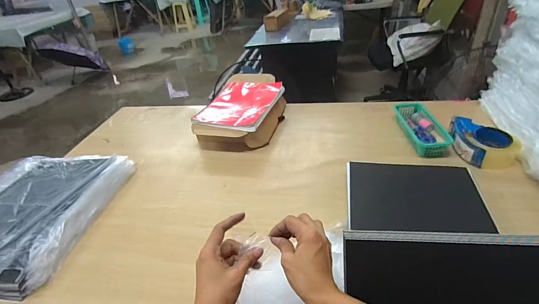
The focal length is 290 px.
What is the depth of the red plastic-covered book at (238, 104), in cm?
95.8
